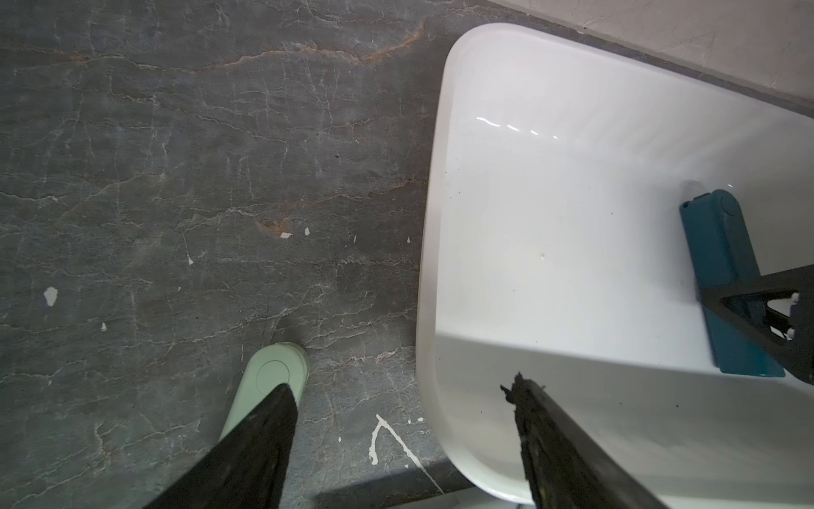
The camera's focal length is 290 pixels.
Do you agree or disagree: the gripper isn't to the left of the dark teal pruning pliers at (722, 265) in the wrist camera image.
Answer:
Disagree
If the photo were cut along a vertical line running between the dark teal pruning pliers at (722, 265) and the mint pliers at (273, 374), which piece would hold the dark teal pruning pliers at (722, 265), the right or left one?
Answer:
Right
